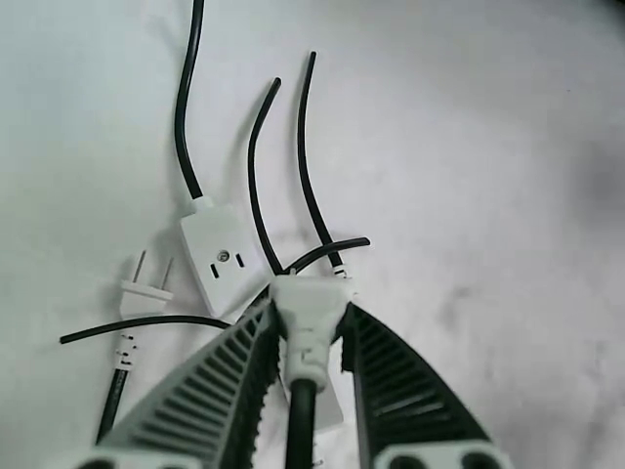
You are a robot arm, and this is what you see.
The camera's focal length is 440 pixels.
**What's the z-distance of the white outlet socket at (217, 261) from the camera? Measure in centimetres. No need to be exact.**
20 cm

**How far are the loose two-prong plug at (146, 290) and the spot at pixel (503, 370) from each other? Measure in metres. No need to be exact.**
0.18 m

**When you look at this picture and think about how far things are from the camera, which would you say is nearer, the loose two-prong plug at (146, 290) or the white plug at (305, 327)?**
the white plug

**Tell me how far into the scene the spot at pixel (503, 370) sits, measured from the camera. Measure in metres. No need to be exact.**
0.22 m

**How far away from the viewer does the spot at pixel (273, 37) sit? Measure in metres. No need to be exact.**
0.25 m

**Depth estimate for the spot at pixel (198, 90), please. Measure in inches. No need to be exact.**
9 in

